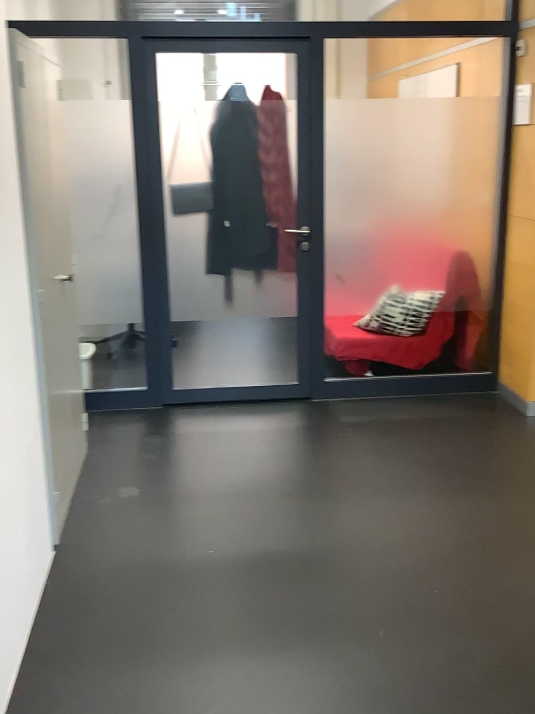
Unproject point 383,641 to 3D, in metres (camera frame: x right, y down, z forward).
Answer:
(0.36, 0.88, 2.56)

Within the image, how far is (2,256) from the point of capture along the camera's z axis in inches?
94.7

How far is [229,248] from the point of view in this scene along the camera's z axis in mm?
4735

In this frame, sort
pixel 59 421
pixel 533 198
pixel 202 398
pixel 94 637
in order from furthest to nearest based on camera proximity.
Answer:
pixel 202 398
pixel 533 198
pixel 59 421
pixel 94 637

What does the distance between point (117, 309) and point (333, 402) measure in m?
1.38

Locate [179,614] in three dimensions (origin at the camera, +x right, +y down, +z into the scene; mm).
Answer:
(-290, 846, 2728)

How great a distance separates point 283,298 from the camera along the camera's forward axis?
15.9 ft

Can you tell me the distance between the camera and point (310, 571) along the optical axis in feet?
9.79

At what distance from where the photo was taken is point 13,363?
2.46 meters

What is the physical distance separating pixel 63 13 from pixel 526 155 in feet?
8.88

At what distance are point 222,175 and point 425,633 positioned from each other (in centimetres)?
288

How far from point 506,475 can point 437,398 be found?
1.17m

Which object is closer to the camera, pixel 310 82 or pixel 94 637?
pixel 94 637

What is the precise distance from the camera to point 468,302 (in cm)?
496

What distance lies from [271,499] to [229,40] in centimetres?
238

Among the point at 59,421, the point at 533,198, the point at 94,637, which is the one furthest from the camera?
the point at 533,198

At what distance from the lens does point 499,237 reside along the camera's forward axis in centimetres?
459

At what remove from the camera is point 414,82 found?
4.60 metres

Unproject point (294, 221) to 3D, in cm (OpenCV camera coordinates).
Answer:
(16, -79, 473)

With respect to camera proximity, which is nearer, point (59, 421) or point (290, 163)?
point (59, 421)

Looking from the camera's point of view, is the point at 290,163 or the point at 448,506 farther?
the point at 290,163

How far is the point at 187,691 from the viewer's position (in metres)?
2.35

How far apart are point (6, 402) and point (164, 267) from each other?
7.86 feet
